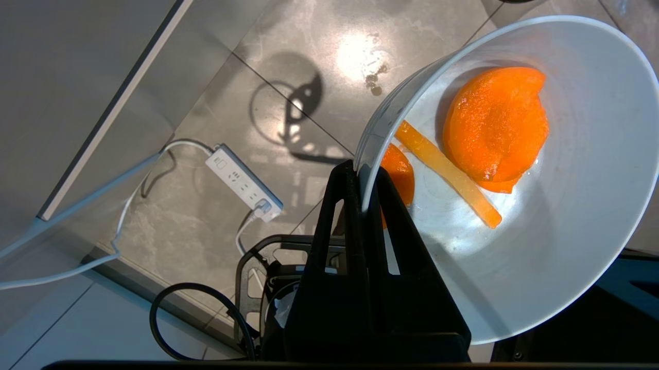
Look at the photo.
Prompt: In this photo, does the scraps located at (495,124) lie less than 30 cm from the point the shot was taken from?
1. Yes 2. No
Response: 1. Yes

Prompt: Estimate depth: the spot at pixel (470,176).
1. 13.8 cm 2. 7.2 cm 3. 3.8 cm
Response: 1. 13.8 cm

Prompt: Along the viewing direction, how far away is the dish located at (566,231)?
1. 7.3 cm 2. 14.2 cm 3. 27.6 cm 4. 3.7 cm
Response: 2. 14.2 cm

